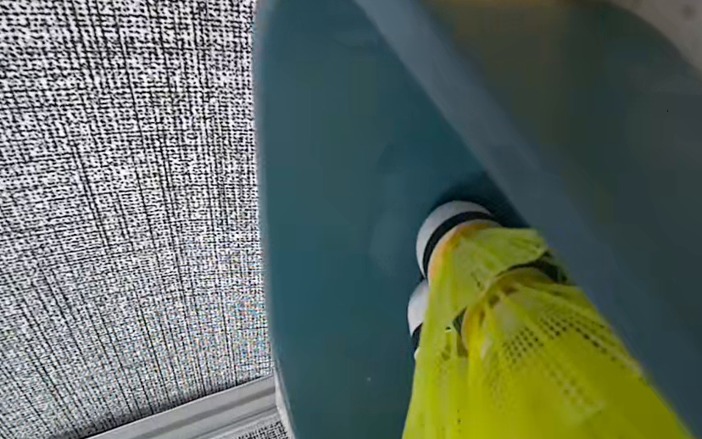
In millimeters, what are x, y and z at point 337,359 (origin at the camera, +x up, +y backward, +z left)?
(-43, -189, 3)

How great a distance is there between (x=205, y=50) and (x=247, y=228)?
0.157 meters

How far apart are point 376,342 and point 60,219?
0.355 meters

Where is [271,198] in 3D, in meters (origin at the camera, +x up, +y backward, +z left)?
(0.004, -0.153, 0.018)

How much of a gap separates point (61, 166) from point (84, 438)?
13.94 inches

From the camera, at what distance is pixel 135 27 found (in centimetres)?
39.6

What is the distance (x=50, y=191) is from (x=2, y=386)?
0.218 meters

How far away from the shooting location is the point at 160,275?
1.778 ft

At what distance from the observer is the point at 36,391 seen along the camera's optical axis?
595mm

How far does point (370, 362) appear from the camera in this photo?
0.190m

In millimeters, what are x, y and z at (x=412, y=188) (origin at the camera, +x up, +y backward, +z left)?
(8, -160, -18)

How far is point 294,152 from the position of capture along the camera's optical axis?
14.3 centimetres

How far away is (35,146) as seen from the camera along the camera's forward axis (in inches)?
16.98

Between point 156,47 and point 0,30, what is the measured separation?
0.073 metres

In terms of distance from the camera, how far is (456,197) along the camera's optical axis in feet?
0.533

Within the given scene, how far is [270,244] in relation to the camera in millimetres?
163

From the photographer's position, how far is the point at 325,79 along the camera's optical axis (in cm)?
12.8
